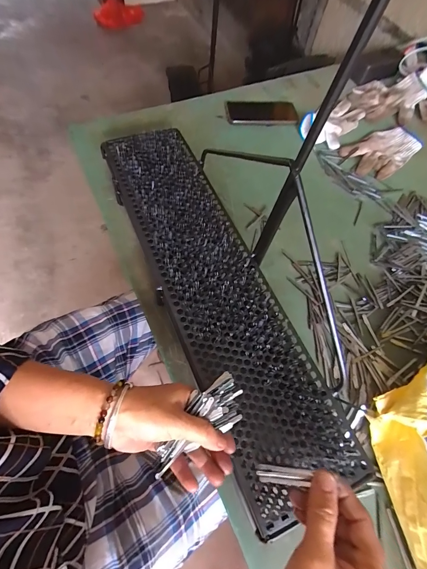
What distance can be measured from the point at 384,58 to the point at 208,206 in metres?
0.693

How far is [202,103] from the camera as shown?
688 millimetres

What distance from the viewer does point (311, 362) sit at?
372mm

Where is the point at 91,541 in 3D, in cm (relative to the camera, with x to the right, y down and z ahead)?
(-14.3, 29.9, 33.4)

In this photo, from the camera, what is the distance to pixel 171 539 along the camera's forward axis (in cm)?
37.0

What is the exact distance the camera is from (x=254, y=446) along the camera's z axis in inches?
12.63

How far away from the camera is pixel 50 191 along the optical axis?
1343mm

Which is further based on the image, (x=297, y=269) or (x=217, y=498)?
(x=297, y=269)

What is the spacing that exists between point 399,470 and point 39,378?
1.390 ft

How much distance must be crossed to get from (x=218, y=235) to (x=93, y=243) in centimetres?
89.9

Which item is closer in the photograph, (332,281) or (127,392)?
(127,392)

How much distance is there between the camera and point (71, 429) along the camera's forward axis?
264 mm

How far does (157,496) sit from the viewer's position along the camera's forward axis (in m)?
0.381

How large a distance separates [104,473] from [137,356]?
0.608 ft

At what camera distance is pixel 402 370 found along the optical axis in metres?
0.448

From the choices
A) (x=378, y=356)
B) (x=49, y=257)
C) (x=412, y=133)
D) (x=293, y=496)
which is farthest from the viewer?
(x=49, y=257)

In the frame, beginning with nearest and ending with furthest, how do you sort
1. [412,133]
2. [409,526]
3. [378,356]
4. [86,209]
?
[409,526] < [378,356] < [412,133] < [86,209]

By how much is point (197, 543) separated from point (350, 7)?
4.903 ft

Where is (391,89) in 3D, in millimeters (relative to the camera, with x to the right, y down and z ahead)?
(450, -495, 751)

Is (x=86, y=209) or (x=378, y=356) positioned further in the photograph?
(x=86, y=209)

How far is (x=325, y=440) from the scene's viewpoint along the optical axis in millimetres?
327

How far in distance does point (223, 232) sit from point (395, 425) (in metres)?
0.344

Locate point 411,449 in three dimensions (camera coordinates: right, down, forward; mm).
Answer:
(241, 200, 360)
